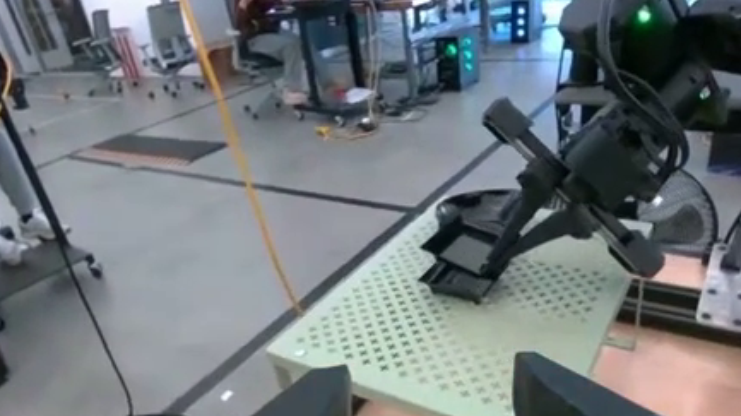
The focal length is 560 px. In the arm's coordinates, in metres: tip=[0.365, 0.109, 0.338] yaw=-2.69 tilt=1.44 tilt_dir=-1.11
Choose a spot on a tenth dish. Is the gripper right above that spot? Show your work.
Tenth dish: at (461, 271)
Going straight down, the gripper lands: below the picture
Offset right in the picture ~ 0.048 m
Offset up in the picture ~ 0.345 m
Picture right, in the arm's axes = (cos(yaw), sin(yaw)) = (cos(-2.69), sin(-2.69)) = (-0.900, -0.436)
Picture up, in the arm's axes = (-sin(yaw), cos(yaw)) = (0.436, -0.900)
Move = offset right * picture right + offset up * picture up = 0.048 * (-0.900, -0.436) + 0.345 * (0.436, -0.900) = (0.107, -0.331) m
New position = tip + move = (0.365, 0.109) + (0.107, -0.331) = (0.472, -0.222) m
Distance to move = sqrt(0.107**2 + (-0.331)**2) = 0.348 m
Lined up (within 0.02 m)? 0.348 >= 0.02, so no
